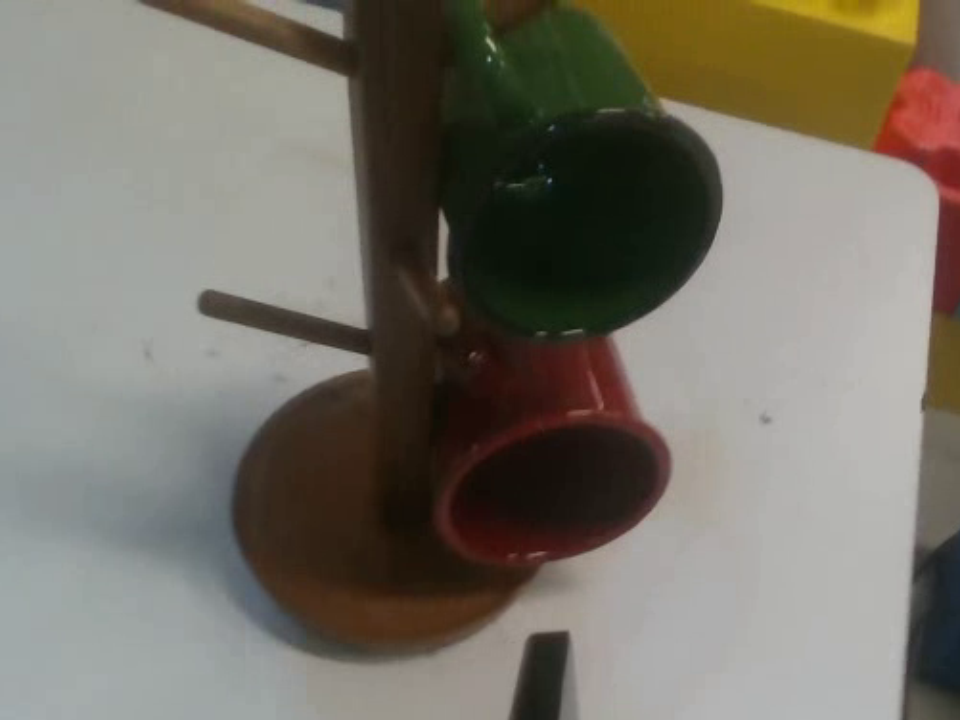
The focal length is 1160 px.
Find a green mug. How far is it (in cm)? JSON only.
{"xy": [581, 196], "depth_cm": 42.2}
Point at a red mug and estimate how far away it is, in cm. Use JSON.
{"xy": [550, 468], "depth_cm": 51.5}
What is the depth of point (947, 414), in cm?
130.4
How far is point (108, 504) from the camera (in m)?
0.519
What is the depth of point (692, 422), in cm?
59.6
